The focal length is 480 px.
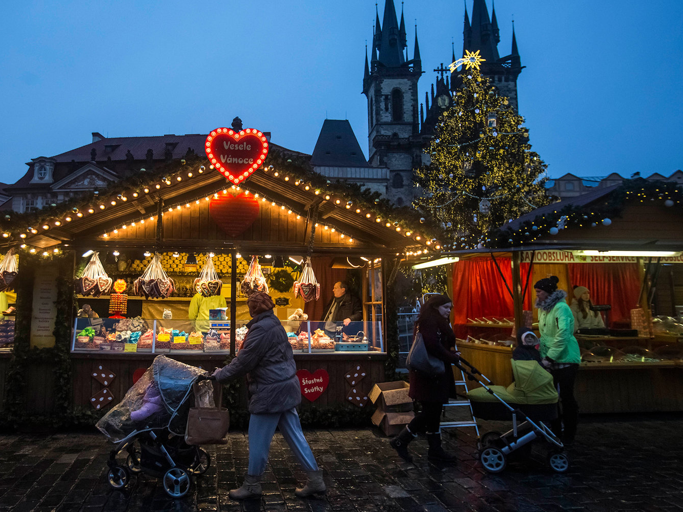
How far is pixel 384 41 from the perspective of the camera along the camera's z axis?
67.0 meters

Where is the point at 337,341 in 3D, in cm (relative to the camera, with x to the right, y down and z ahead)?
(-7, 133, 750)

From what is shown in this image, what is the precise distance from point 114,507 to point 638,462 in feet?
17.9

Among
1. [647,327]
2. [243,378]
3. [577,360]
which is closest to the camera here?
[577,360]

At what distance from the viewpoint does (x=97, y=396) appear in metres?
6.72

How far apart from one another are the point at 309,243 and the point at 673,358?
6.33m

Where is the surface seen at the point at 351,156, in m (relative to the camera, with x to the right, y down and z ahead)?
(1.26, -12.68, 61.41)

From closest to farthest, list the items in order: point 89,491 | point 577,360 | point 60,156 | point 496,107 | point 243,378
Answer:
point 89,491 < point 577,360 < point 243,378 < point 496,107 < point 60,156

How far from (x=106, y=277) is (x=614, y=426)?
794 centimetres

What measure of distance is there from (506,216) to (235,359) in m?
18.0

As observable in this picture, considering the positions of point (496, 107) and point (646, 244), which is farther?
point (496, 107)

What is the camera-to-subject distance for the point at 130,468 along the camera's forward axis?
4.76 metres

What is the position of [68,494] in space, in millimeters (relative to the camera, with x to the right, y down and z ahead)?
(-2468, 2163, 4289)

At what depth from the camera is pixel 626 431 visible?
22.8 ft

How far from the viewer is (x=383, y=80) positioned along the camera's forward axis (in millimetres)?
64201

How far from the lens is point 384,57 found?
66.0m

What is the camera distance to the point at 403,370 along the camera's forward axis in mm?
8444

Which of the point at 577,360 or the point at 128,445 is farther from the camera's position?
the point at 577,360

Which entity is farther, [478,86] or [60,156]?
[60,156]

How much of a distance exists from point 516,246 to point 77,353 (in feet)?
22.3

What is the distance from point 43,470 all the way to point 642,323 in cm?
929

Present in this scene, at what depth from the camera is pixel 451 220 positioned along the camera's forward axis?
21.5 metres

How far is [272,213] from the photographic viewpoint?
745 cm
